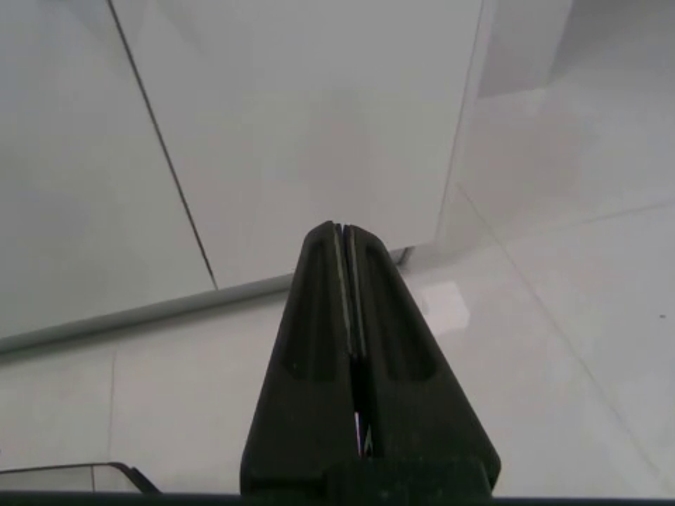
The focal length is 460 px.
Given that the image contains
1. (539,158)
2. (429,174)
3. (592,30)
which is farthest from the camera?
(592,30)

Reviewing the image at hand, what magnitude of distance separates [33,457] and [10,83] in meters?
0.575

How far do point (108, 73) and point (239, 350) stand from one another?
508mm

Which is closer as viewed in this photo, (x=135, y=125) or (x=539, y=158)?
(x=135, y=125)

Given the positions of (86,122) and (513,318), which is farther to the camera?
(513,318)

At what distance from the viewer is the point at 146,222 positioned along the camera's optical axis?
0.623 meters

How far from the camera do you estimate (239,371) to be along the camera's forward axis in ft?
2.584

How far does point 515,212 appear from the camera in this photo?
105.1cm

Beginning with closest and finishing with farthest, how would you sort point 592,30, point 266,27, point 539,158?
point 266,27 → point 539,158 → point 592,30

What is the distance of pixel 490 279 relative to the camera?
0.929 meters

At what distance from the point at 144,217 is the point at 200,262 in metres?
0.126

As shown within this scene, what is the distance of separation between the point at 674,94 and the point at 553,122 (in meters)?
0.408

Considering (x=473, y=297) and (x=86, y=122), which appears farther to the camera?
(x=473, y=297)

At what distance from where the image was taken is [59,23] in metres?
0.422

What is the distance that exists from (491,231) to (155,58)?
2.524 ft

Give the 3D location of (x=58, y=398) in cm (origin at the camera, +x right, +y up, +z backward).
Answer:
(-47.9, -25.1, -75.0)

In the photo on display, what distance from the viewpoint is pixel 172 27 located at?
1.493ft

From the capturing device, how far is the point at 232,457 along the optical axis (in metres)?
0.695

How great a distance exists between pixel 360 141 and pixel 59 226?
42.2cm

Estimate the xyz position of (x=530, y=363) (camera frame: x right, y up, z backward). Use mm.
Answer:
(333, -192, -809)

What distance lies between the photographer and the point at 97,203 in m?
0.576

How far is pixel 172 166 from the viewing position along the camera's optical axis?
57.5 centimetres

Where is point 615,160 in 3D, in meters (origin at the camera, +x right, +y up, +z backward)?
(0.689, 0.229, -1.176)
